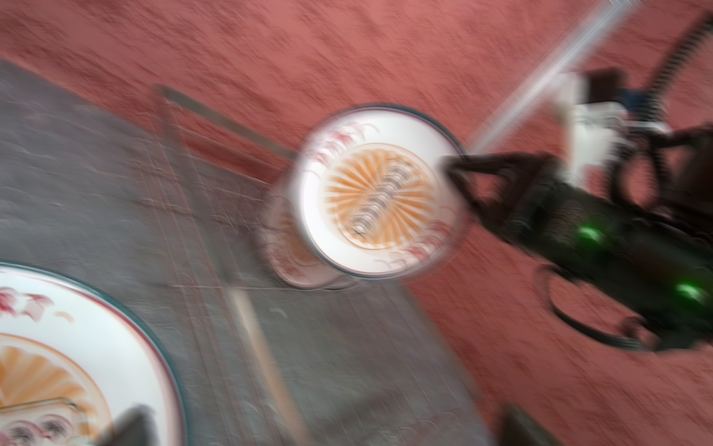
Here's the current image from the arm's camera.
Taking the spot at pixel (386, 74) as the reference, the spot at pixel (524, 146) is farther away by 20.5 centimeters.
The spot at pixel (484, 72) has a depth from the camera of 76.8 centimeters.
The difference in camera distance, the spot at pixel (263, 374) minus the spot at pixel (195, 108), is -18.9 centimeters.
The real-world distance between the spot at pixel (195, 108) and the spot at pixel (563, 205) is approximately 38.2 centimeters.
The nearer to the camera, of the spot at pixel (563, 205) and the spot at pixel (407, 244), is the spot at pixel (563, 205).
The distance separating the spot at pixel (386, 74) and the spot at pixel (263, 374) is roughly 57.2 centimeters.
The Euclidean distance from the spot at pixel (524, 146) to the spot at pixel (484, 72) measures 19.9 centimeters.
